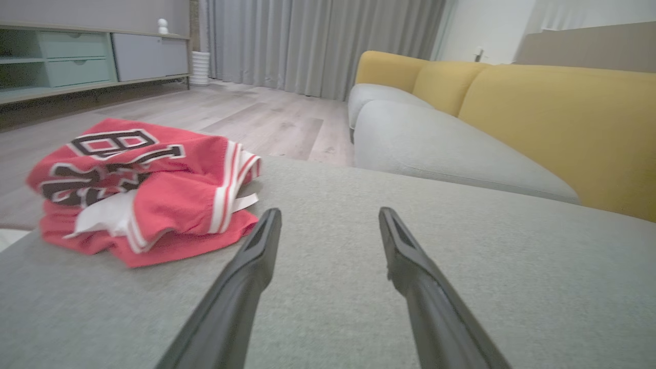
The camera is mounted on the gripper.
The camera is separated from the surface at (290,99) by 2.99m.
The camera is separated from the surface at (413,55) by 3.30m.
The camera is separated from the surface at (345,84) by 3.49m.
